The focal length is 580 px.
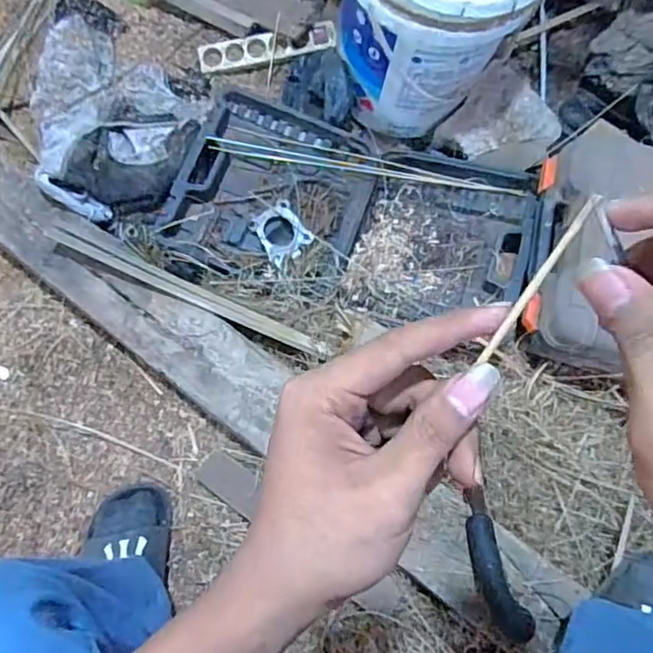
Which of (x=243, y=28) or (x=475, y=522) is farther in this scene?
(x=243, y=28)

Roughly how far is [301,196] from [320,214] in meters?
0.042

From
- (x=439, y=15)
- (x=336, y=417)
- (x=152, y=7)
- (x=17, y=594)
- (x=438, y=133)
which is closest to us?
(x=336, y=417)

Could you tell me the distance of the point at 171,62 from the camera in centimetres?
111.4

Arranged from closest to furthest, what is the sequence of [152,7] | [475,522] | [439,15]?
[475,522] → [439,15] → [152,7]

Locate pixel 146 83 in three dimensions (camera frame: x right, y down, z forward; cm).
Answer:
(-33.1, -44.4, 105.6)

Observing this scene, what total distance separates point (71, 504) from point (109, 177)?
49.6cm

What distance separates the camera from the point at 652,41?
41.50 inches

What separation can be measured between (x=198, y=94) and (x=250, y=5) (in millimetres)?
226

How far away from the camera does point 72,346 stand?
2.935 ft

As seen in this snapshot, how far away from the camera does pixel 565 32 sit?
1169 millimetres

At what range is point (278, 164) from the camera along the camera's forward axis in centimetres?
98.2

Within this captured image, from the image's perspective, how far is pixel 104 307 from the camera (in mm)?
843

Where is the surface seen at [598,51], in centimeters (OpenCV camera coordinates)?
(50.9, -51.5, 107.9)

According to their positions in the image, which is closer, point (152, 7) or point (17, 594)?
point (17, 594)

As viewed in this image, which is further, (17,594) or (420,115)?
(420,115)

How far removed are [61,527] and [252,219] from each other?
1.740ft

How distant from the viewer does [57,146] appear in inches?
36.63

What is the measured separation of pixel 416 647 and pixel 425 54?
32.35 inches

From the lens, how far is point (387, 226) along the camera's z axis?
96.4 cm

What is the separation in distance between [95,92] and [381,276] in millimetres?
602

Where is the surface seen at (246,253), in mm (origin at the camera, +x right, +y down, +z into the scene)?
(-126, -115, 910)

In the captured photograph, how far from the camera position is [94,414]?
86.4 cm
